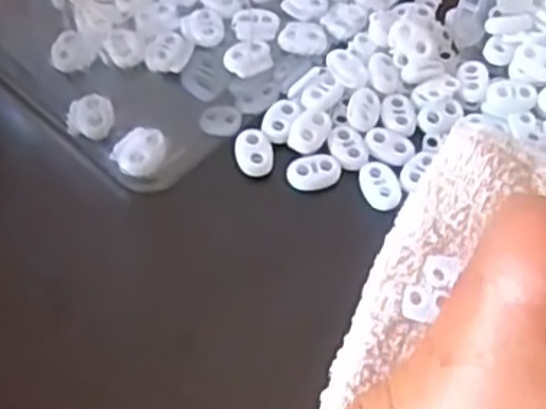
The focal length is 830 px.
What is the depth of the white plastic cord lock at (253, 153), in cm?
35.4
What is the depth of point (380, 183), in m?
0.344
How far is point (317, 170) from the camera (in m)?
0.347
